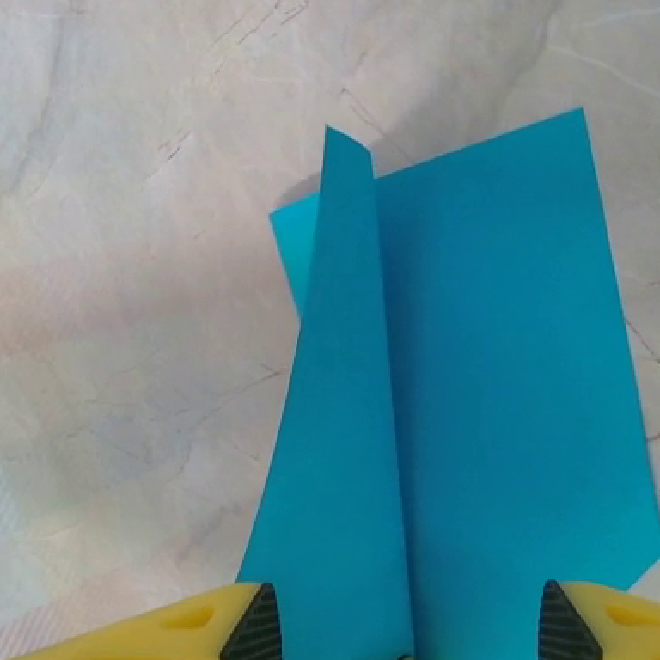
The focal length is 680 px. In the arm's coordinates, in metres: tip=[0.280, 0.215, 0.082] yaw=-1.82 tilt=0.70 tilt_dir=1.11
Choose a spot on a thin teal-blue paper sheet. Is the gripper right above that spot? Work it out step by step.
Thin teal-blue paper sheet: pixel (468, 281)
Where the gripper would land: (620, 437)
Error right in the picture ≈ -0.039 m
Error up in the picture ≈ 0.030 m
Picture right, in the arm's axes = (cos(yaw), sin(yaw)) = (cos(-1.82), sin(-1.82)) = (-0.247, -0.969)
Picture up, in the arm's axes = (-sin(yaw), cos(yaw)) = (0.969, -0.247)
Move = error right × picture right + error up × picture up = -0.039 × (-0.247, -0.969) + 0.030 × (0.969, -0.247) = (0.039, 0.030) m
New position = tip + move = (0.280, 0.215) + (0.039, 0.030) = (0.319, 0.245) m
Length of the move = √(0.039² + 0.030²) = 0.049 m
Lined up (within 0.02 m)? 0.049 ≥ 0.02, so no
